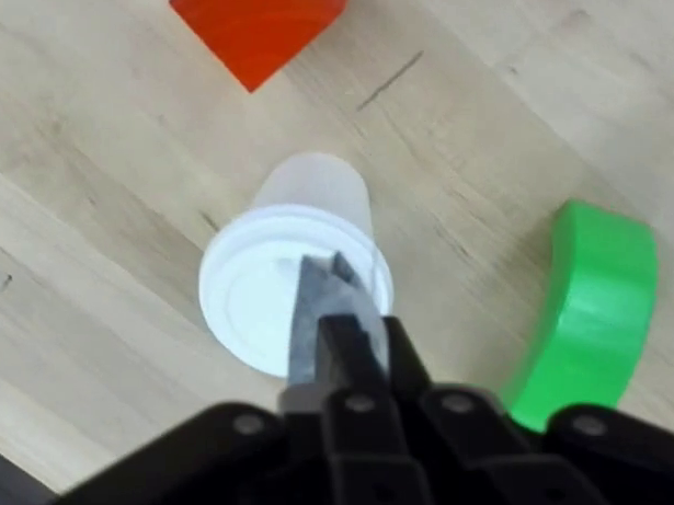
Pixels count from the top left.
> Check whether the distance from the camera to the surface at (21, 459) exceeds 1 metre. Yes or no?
No
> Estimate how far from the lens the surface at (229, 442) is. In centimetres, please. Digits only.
11.3
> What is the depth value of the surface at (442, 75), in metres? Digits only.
0.378
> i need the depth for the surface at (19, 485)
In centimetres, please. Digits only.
177.1
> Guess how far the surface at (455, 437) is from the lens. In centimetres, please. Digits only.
12.2
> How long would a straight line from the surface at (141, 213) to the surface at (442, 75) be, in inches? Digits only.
6.6
